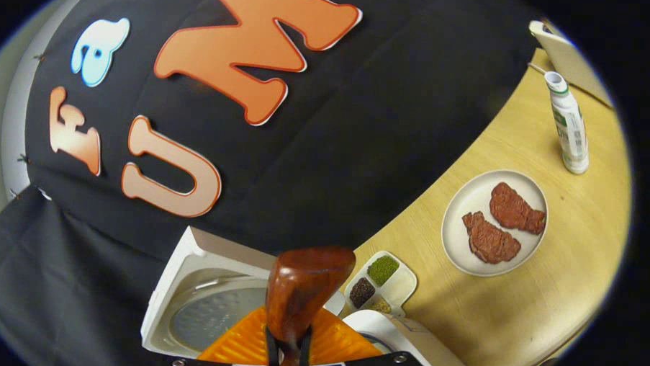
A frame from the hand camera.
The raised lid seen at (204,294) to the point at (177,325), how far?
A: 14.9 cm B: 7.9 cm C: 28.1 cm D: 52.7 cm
B: 7.9 cm
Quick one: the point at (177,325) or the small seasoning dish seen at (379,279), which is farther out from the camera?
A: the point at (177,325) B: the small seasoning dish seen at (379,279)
B: the small seasoning dish seen at (379,279)
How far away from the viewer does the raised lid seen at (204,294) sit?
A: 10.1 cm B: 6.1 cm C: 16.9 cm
C: 16.9 cm
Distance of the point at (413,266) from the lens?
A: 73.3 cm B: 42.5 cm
B: 42.5 cm
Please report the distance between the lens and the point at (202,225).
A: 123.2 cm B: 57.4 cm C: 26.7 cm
B: 57.4 cm
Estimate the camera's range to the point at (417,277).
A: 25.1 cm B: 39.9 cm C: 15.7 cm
B: 39.9 cm
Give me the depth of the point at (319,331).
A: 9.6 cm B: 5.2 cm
A: 9.6 cm
